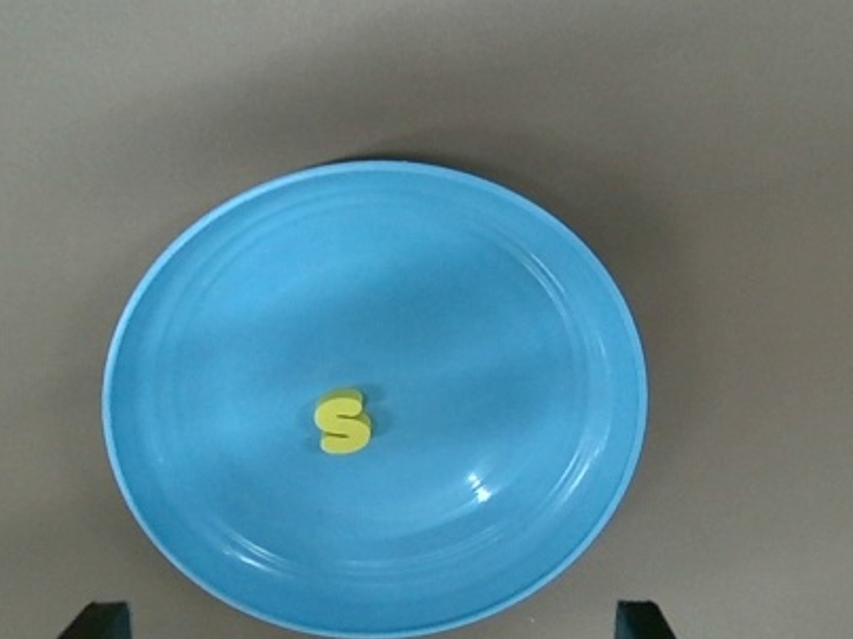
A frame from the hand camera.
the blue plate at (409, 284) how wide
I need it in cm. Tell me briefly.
The true width of the blue plate at (409, 284) is 19.5 centimeters.
